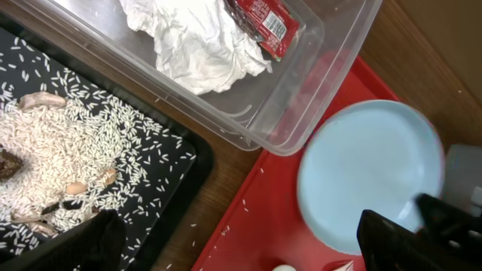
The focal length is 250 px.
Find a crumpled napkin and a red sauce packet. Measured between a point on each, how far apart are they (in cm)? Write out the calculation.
Crumpled napkin: at (195, 45), depth ≈ 24.2 cm
Red sauce packet: at (263, 18), depth ≈ 26.3 cm
Difference across the image ≈ 7.8 cm
Depth difference = 26.3 - 24.2 = 2.1 cm
Straight-line distance = sqrt(difference across the image^2 + depth difference^2) = sqrt(7.8^2 + 2.1^2) = 8.1 cm
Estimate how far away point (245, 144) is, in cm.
28.4
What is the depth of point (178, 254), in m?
0.270
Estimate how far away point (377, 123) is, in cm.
33.2
